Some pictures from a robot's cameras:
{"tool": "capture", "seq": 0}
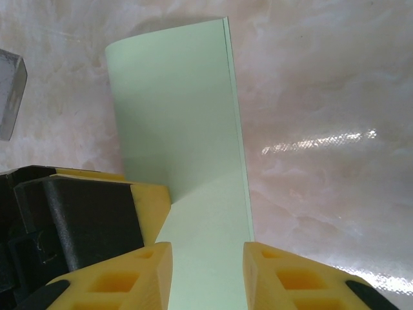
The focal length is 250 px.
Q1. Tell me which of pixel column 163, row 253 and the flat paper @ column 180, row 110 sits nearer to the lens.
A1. pixel column 163, row 253

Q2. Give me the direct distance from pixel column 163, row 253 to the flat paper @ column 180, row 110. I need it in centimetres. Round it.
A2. 11 cm

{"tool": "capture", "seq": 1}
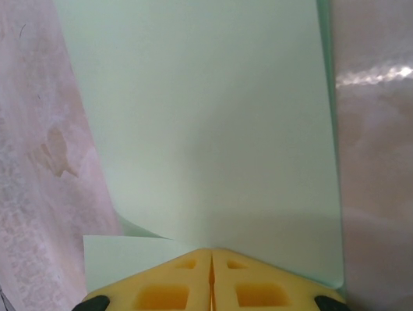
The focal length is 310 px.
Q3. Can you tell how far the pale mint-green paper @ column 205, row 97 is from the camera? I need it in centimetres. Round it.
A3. 8 cm

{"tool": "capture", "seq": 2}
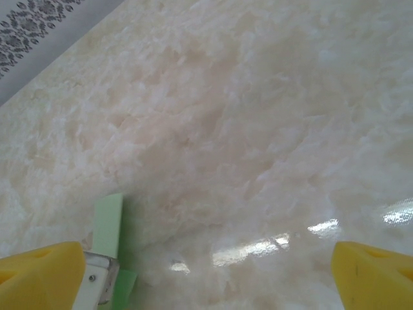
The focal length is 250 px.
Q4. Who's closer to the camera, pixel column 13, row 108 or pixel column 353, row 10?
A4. pixel column 353, row 10

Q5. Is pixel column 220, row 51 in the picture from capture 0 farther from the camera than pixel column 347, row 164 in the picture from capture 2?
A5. no

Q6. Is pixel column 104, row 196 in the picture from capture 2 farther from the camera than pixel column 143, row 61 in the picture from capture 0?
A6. yes

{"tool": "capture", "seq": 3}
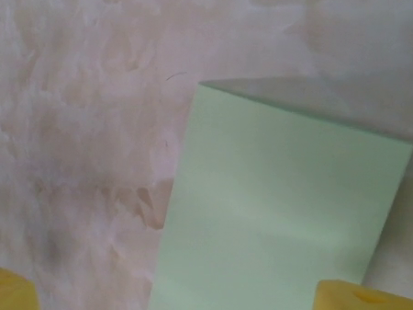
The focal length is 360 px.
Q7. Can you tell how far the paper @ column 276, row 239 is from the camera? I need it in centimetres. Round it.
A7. 14 cm

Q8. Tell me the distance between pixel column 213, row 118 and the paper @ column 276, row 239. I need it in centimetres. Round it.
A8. 6 cm

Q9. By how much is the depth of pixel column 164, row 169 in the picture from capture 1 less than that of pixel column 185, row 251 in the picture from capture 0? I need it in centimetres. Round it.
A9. 9 cm

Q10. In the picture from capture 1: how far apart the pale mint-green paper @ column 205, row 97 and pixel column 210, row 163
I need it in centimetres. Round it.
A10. 2 cm

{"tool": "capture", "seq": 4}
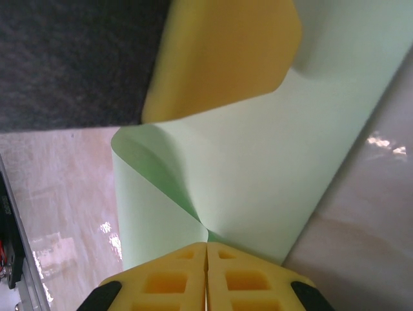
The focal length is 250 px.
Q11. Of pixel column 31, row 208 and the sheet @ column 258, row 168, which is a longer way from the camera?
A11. pixel column 31, row 208

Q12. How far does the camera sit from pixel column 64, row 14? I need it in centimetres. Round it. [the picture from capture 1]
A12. 12 cm

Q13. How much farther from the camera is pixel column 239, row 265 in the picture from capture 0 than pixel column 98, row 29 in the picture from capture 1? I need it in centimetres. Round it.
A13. 6 cm

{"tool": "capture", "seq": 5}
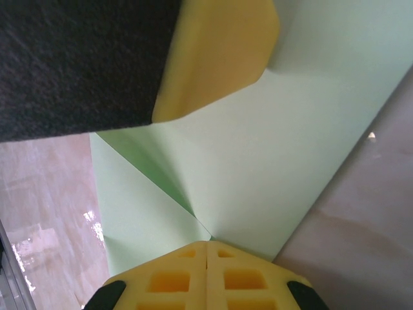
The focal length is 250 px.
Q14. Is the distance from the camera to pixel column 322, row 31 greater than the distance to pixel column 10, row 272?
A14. no

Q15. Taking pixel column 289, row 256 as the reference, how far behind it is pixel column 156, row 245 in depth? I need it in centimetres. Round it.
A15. 4 cm

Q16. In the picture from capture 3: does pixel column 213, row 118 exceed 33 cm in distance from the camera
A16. no

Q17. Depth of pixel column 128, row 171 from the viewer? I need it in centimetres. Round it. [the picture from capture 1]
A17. 12 cm

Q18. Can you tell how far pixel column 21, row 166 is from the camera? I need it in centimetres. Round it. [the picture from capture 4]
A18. 31 cm

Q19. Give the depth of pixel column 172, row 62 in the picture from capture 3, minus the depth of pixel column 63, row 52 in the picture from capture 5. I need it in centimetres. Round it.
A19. 15 cm

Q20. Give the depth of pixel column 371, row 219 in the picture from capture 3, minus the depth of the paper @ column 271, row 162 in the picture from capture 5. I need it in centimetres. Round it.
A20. 4 cm

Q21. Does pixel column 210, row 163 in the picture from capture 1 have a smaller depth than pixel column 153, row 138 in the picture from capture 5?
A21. yes

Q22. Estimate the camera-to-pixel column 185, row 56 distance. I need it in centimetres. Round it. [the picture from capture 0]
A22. 17 cm

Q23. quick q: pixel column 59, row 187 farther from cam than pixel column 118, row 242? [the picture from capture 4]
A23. yes

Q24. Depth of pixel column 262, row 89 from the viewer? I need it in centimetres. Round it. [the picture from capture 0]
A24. 14 cm

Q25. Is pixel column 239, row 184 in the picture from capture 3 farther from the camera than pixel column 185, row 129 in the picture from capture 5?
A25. yes

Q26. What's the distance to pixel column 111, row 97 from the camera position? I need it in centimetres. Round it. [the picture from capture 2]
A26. 44 cm

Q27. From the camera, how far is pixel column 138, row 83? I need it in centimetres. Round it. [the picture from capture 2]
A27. 41 cm

